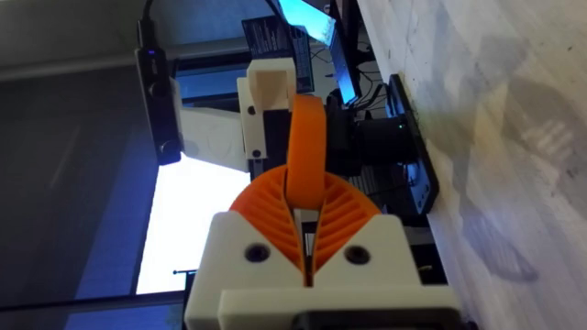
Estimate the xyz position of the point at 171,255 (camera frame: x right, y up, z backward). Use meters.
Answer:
(-1.020, -0.769, -2.708)

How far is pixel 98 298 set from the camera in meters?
2.438

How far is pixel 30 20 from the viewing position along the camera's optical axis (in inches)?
131.48

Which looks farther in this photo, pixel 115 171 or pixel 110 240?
pixel 115 171

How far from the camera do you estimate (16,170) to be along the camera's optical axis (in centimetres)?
310.1

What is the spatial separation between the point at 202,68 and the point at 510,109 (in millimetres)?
4075

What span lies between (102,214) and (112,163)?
542mm

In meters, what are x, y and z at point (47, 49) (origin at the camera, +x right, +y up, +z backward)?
(-2.716, 1.201, -3.634)

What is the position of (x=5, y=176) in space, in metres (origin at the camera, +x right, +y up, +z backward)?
(-2.667, -0.148, -3.055)

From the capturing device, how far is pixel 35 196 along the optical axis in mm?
2940

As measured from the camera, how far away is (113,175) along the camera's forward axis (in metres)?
3.086

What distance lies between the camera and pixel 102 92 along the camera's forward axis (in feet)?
12.160

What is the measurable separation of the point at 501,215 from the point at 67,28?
4.307 meters

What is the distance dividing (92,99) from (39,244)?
1655 millimetres

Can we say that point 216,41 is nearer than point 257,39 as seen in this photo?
No

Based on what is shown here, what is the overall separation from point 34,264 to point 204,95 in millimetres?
2205

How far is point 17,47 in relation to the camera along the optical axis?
3.573 meters

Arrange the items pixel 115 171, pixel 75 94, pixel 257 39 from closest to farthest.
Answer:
pixel 257 39 → pixel 115 171 → pixel 75 94

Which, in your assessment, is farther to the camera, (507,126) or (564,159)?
(507,126)

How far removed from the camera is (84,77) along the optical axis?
383.9 cm

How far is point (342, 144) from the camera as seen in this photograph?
421 mm

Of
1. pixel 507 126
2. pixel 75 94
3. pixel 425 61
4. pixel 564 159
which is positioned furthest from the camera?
pixel 75 94

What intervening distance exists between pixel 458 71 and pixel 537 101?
4.28 inches
